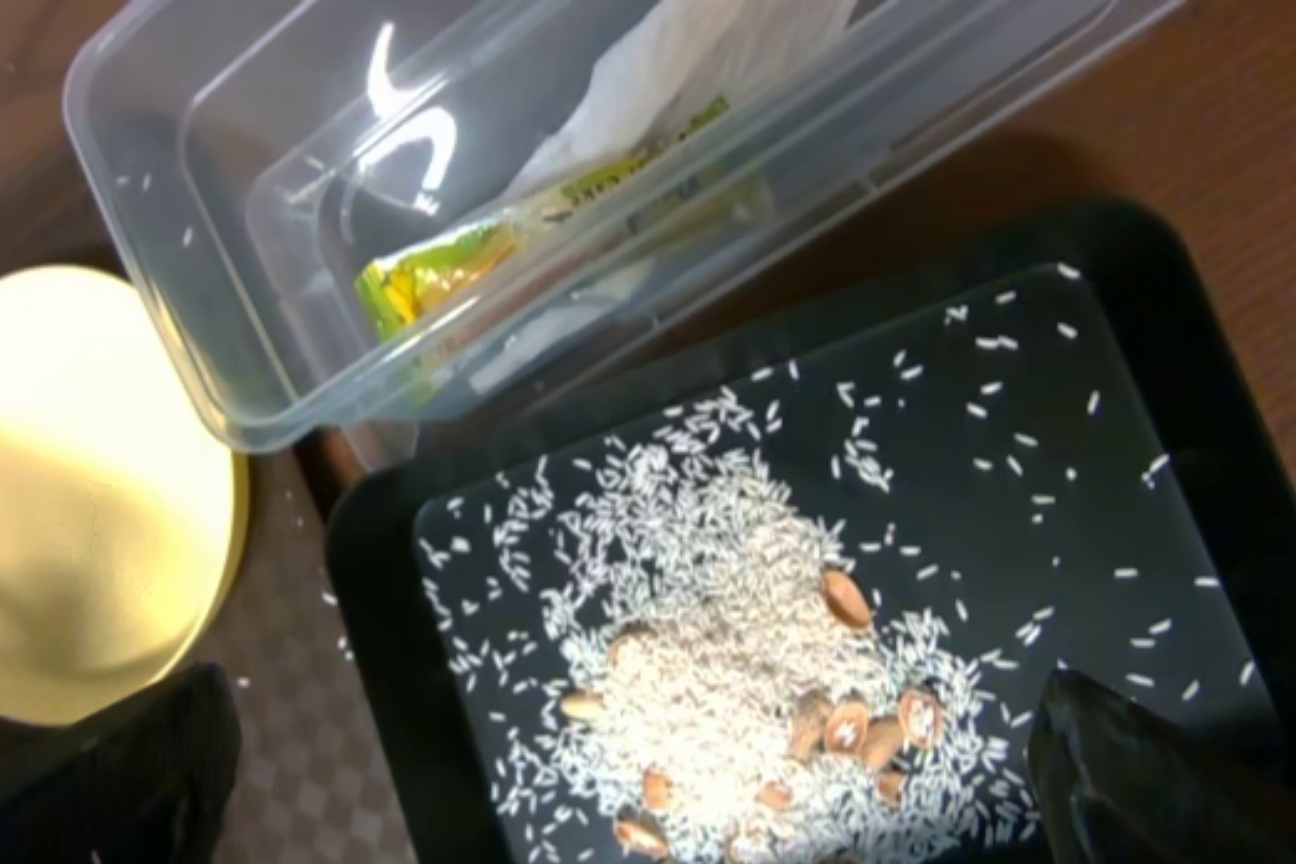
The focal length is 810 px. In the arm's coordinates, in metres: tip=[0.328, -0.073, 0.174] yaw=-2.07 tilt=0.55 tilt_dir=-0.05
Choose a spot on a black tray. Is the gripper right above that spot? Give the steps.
Black tray: pixel (1118, 247)
Going straight down, the gripper lands at: (763, 579)
Gap right in the picture ≈ 0.102 m
Gap up in the picture ≈ 0.099 m
Picture right, in the arm's axes = (cos(yaw), sin(yaw)) = (cos(-2.07), sin(-2.07)) = (-0.479, -0.878)
Picture up, in the arm's axes = (-sin(yaw), cos(yaw)) = (0.878, -0.479)
Move = gap right · picture right + gap up · picture up = 0.102 · (-0.479, -0.878) + 0.099 · (0.878, -0.479) = (0.038, -0.137) m
Target = tip + move = (0.328, -0.073) + (0.038, -0.137) = (0.366, -0.210) m
Distance to move = √(0.038² + (-0.137)²) = 0.142 m
Lined up (within 0.02 m)? 0.142 ≥ 0.02, so no
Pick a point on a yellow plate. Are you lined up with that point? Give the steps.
Yellow plate: pixel (60, 482)
Going straight down, the gripper lands at: (763, 579)
Gap right in the picture ≈ -0.299 m
Gap up in the picture ≈ 0.031 m
Picture right, in the arm's axes = (cos(yaw), sin(yaw)) = (cos(-2.07), sin(-2.07)) = (-0.479, -0.878)
Picture up, in the arm's axes = (-sin(yaw), cos(yaw)) = (0.878, -0.479)
Move = gap right · picture right + gap up · picture up = -0.299 · (-0.479, -0.878) + 0.031 · (0.878, -0.479) = (0.170, 0.248) m
Target = tip + move = (0.328, -0.073) + (0.170, 0.248) = (0.498, 0.175) m
Distance to move = √(0.170² + 0.248²) = 0.301 m
Lined up (within 0.02 m)? 0.301 ≥ 0.02, so no
